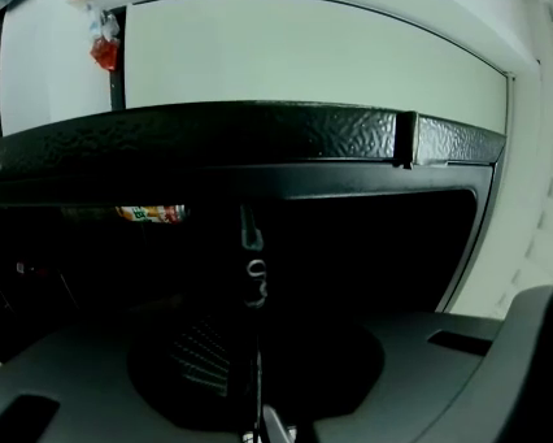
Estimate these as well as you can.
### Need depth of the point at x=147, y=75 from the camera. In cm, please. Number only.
37.9

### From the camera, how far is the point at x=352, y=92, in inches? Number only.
19.8

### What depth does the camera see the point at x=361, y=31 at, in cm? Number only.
42.0

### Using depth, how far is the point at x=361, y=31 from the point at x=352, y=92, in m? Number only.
0.211

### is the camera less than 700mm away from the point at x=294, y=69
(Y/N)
Y.

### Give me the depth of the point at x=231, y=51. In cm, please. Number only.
39.6

